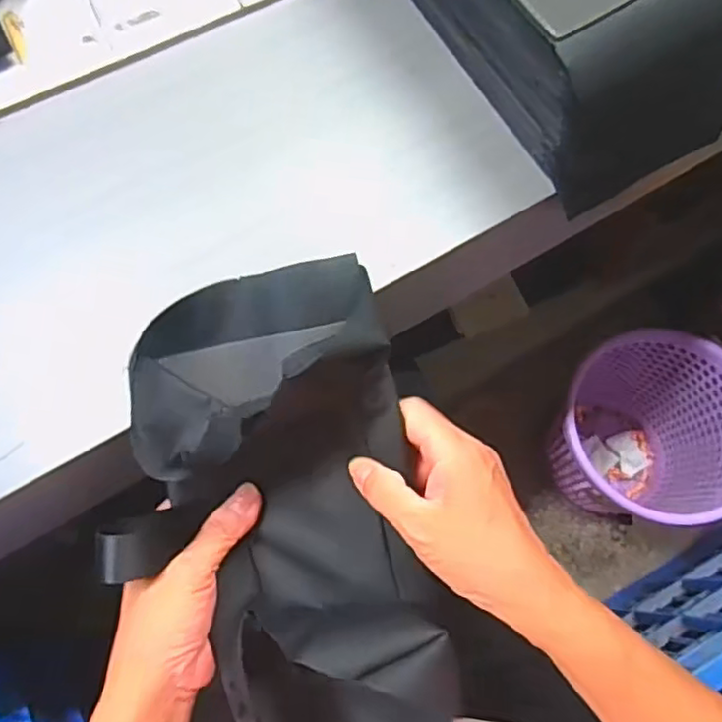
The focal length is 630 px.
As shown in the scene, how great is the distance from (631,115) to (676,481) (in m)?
0.76

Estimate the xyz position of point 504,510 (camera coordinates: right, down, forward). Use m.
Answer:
(0.074, 0.078, 0.330)

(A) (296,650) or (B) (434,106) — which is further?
(B) (434,106)

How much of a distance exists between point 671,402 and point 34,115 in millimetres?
975

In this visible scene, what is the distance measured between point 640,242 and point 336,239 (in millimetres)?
633

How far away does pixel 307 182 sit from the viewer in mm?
487

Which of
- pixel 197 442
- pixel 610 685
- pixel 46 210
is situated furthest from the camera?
pixel 46 210

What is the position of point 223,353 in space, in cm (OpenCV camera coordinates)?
(-8.3, -0.5, 36.9)

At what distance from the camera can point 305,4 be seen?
51.9 centimetres

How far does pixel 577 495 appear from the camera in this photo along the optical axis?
3.304 feet

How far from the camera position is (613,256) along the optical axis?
3.163ft

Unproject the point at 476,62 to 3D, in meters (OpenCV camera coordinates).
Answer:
(0.087, -0.228, 0.483)

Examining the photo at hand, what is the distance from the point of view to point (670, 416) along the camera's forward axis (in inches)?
41.41

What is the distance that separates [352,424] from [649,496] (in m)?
0.90

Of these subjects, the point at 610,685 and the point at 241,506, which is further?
the point at 241,506

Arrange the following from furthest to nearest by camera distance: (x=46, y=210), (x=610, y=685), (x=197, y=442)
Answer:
(x=46, y=210)
(x=197, y=442)
(x=610, y=685)

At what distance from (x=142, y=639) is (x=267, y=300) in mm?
203

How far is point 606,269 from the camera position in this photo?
97.5cm

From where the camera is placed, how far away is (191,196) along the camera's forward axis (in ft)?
1.57

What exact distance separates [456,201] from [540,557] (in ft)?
0.89

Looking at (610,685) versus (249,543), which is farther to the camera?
(249,543)

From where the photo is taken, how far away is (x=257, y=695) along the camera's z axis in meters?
0.35

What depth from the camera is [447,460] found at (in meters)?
0.34
